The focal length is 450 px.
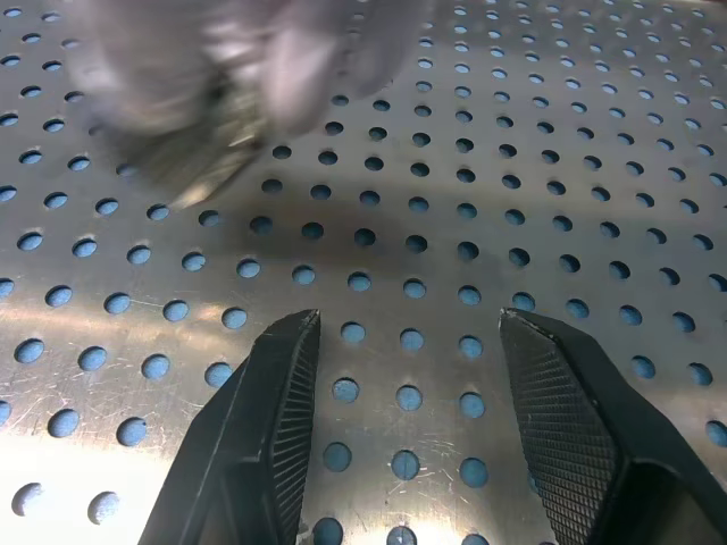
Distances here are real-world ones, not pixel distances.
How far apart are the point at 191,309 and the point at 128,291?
0.02 m

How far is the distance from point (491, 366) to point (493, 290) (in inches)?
0.96

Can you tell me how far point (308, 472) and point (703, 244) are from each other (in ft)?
0.50

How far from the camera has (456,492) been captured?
0.338 ft

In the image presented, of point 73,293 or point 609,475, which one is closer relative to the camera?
point 609,475

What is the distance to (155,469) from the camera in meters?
0.10

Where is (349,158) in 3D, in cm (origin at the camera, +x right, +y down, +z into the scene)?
(-0.3, -4.0, 16.1)

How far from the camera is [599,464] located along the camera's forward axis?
0.206 ft

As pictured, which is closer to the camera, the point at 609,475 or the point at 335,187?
the point at 609,475

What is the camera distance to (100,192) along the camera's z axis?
14.2 centimetres

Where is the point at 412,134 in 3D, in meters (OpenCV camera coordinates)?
(0.021, -0.052, 0.172)

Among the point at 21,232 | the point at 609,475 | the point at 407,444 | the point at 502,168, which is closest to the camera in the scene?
the point at 609,475

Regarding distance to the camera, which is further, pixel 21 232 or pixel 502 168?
pixel 502 168

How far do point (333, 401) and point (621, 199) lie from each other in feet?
0.42

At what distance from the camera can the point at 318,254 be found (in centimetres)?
13.5

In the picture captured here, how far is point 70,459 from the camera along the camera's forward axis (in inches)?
3.87

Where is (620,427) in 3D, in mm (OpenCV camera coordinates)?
(36, 22, 62)

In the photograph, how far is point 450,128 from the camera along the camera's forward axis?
0.577 feet

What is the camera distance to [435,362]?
119mm

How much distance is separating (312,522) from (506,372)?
61 mm

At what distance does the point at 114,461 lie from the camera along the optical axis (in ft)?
0.33

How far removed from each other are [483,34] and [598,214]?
0.389 feet

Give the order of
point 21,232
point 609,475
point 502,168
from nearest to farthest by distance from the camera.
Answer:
point 609,475 < point 21,232 < point 502,168
